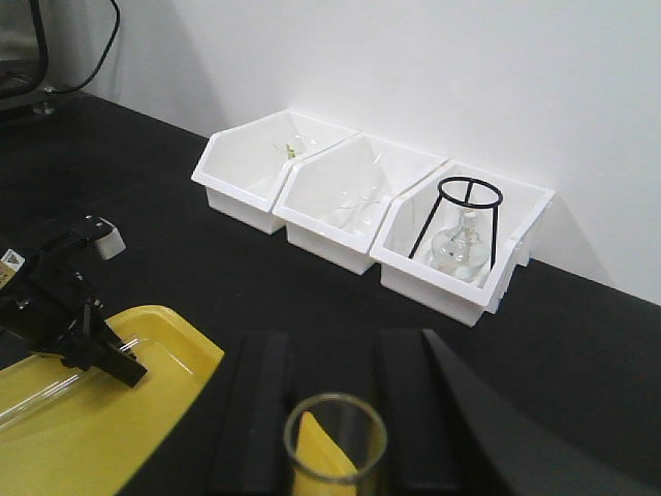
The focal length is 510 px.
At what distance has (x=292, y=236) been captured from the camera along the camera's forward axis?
0.735m

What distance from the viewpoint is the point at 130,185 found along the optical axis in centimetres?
86.2

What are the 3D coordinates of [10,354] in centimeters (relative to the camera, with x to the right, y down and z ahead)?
(-32.7, 12.5, 52.6)

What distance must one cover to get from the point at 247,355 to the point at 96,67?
3.928 feet

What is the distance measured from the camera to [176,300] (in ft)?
2.037

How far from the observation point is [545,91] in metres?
0.673

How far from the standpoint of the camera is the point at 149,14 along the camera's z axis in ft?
3.353

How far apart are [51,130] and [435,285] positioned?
0.856 metres

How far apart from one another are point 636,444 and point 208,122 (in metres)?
0.892

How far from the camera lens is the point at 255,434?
8.4cm

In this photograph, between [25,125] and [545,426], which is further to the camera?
[25,125]

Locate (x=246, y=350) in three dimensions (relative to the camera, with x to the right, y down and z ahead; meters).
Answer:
(-0.018, 0.025, 0.110)

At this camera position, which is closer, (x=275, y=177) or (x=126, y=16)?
(x=275, y=177)

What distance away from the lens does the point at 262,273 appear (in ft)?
2.232

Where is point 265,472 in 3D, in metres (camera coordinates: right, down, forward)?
(-0.010, 0.035, 0.076)

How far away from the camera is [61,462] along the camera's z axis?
432 mm

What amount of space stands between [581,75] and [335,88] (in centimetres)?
37.2

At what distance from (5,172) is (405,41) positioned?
27.19 inches

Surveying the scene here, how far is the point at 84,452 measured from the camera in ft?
1.451

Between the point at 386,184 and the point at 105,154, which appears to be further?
the point at 105,154

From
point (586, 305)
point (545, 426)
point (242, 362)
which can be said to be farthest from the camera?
point (586, 305)

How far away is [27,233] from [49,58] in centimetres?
52.5

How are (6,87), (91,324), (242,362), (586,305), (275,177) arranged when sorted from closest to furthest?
(242,362)
(91,324)
(586,305)
(275,177)
(6,87)
